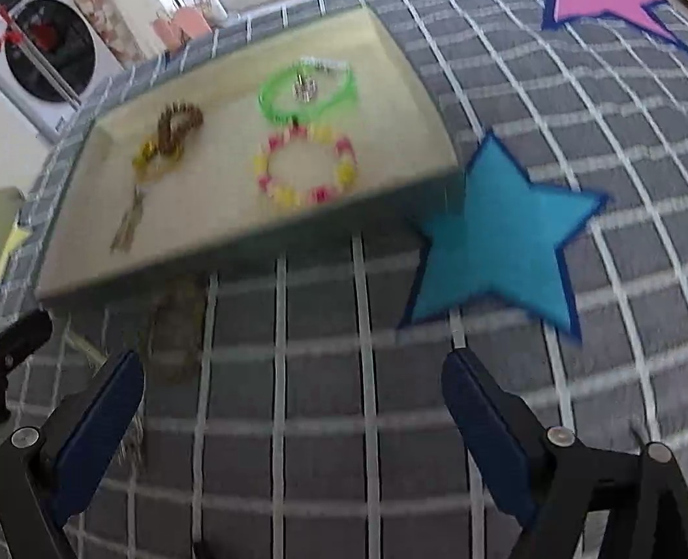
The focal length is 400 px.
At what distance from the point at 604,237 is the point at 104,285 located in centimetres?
28.3

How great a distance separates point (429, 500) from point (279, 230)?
143 mm

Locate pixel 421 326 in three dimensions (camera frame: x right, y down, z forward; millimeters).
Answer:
(36, 22, 184)

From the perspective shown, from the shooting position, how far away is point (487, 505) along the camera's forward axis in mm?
139

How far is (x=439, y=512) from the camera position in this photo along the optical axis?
143 mm

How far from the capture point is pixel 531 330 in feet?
0.553

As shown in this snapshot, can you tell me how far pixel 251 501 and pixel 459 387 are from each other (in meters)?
0.119

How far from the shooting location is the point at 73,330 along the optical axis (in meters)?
0.239

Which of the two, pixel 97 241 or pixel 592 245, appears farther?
pixel 97 241

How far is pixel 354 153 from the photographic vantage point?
0.240 metres

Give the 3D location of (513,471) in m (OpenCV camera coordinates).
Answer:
(0.036, 0.040, 0.071)

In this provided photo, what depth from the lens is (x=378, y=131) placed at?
0.246 metres

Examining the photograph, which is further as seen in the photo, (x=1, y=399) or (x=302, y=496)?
(x=302, y=496)

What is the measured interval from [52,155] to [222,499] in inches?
17.57

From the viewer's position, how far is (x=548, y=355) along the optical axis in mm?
161

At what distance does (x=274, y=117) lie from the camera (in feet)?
0.857

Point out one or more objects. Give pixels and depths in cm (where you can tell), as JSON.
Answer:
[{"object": "yellow ring", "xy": [169, 137]}, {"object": "green bangle", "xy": [308, 91]}, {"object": "cream tray", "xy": [236, 243], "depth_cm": 19.8}, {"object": "blue star", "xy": [497, 230], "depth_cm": 19.5}]

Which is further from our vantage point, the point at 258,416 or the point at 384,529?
the point at 258,416
